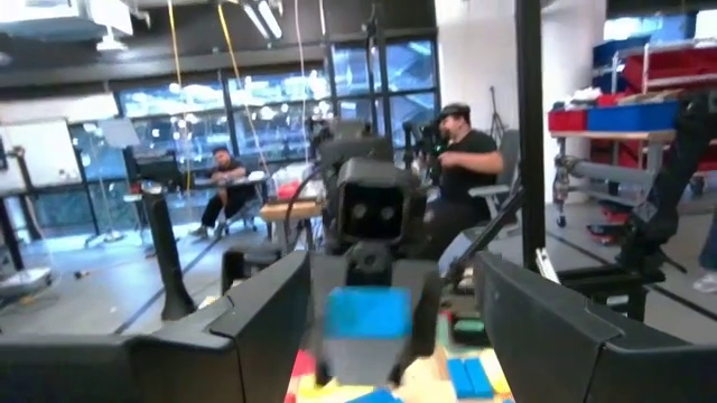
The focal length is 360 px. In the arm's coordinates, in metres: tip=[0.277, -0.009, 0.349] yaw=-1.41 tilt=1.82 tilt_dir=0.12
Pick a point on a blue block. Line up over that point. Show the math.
Blue block: at (366, 312)
Going straight down, the gripper lands at: (399, 298)
Error right in the picture ~ -0.011 m
Error up in the picture ~ -0.003 m
Picture right, in the arm's axes = (cos(yaw), sin(yaw)) = (cos(-1.41), sin(-1.41)) = (0.160, -0.987)
Picture up, in the arm's axes = (-sin(yaw), cos(yaw)) = (0.987, 0.160)
Move = error right * picture right + error up * picture up = -0.011 * (0.160, -0.987) + (-0.003) * (0.987, 0.160) = (-0.005, 0.010) m
New position = tip + move = (0.277, -0.009) + (-0.005, 0.010) = (0.272, 0.001) m
Distance to move = sqrt((-0.005)**2 + 0.010**2) = 0.011 m
Lined up before moving (within 0.02 m)? 0.011 < 0.02, so yes
